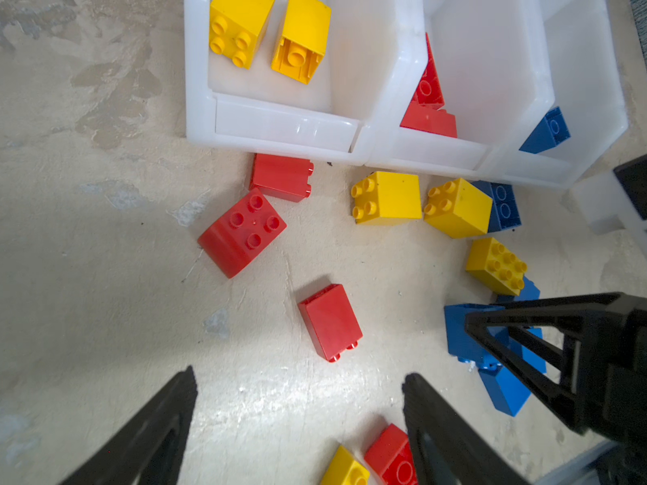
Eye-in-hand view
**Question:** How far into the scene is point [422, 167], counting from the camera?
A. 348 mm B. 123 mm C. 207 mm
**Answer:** C

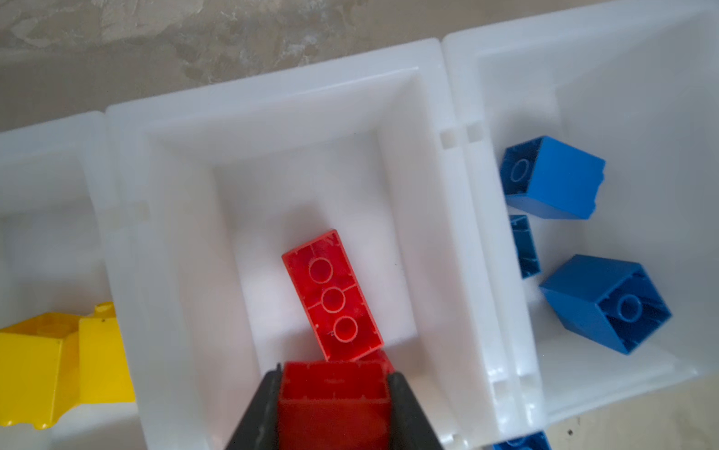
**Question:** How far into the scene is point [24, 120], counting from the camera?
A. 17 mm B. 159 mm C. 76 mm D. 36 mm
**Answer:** B

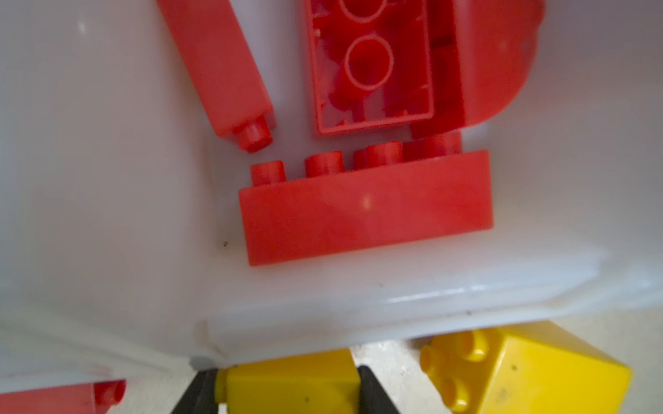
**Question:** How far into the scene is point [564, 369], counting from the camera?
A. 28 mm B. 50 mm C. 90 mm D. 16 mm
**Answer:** C

